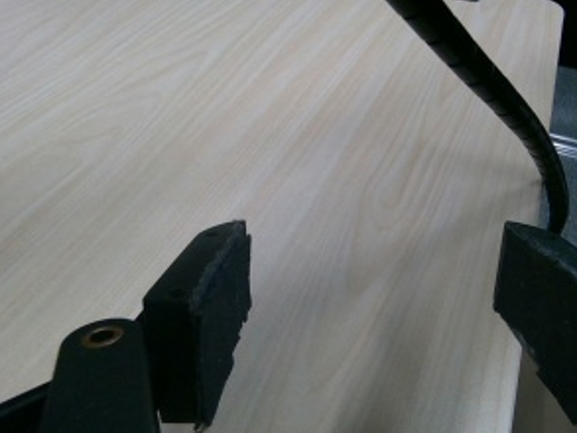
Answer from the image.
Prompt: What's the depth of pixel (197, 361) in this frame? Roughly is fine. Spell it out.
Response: seven centimetres

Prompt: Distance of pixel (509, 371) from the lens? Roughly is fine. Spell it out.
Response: fifteen centimetres

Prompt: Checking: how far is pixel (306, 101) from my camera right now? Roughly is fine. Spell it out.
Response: twenty-seven centimetres

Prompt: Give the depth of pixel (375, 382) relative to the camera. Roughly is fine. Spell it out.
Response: fifteen centimetres

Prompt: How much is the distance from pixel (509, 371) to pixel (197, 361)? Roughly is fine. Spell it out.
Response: thirteen centimetres

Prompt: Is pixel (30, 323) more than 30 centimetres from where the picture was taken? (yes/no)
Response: no

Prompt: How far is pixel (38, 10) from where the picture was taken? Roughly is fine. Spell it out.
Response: thirty-six centimetres

